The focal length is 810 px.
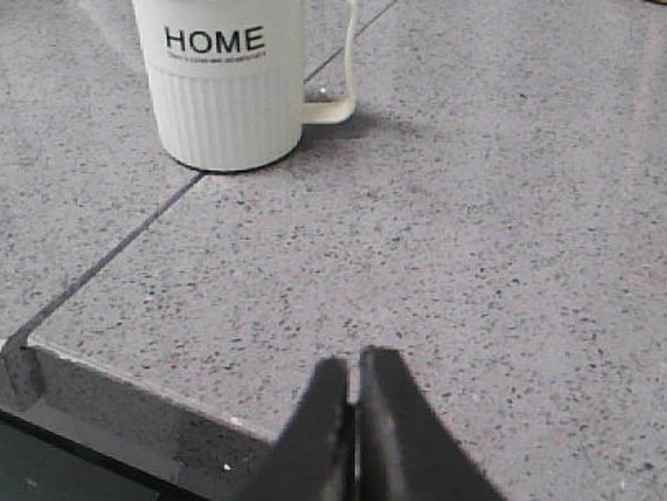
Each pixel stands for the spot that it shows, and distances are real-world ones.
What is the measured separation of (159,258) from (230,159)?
0.07 m

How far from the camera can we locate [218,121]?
386mm

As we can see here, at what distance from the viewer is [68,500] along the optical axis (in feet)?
1.43

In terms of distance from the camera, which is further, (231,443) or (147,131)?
(147,131)

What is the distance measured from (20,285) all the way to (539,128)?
27.2cm

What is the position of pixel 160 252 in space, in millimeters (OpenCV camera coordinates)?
(-76, 1, 363)

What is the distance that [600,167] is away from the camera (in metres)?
0.41

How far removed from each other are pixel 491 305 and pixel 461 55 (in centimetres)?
22.6

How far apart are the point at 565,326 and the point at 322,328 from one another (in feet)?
0.32

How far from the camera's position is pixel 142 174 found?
1.343 ft

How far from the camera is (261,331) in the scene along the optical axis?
32.5 centimetres

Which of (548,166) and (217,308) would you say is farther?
(548,166)

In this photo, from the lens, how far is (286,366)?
0.31m

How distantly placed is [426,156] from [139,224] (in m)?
0.15

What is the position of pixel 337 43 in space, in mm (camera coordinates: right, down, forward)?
(3, -134, 520)

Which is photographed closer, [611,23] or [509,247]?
[509,247]

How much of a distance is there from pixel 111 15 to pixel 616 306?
0.40 m

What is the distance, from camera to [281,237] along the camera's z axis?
1.215 feet

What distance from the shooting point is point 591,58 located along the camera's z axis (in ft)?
1.65

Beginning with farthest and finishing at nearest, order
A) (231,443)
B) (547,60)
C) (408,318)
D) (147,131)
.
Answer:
(547,60) > (147,131) > (408,318) > (231,443)

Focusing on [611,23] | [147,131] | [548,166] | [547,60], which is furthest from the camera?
[611,23]

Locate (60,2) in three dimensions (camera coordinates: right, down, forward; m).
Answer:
(-0.193, -0.175, 0.572)

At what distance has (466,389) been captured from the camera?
301 mm
